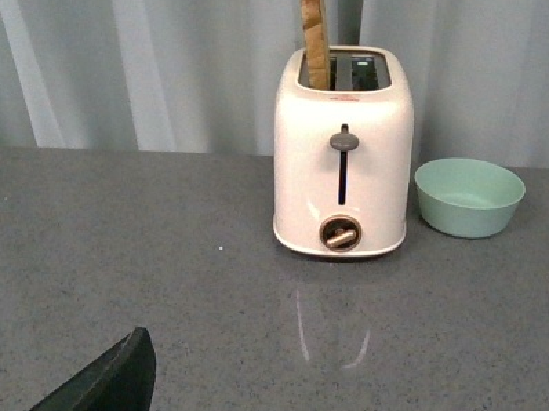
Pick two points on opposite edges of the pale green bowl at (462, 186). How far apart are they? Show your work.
Actual size ≈ 11.2 cm
Edge pixels: (418, 198), (522, 198)
Size in pixels = 522 - 418 = 104 px
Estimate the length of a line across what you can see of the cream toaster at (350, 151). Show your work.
Actual size ≈ 12.1 cm
Edge pixels: (274, 150), (409, 152)
Size in pixels = √((409 - 274)² + (152 - 150)²) = 135 px
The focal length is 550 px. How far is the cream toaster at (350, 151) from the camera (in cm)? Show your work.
Distance = focal length × actual size / size in pixels = 550 × 12.1 / 135 = 49.3 cm
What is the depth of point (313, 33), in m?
0.500
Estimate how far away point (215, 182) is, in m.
0.709
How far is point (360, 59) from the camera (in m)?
0.606
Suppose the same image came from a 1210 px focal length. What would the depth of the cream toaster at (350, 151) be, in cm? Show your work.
Distance = focal length × actual size / size in pixels = 1210 × 12.1 / 135 = 108.5 cm
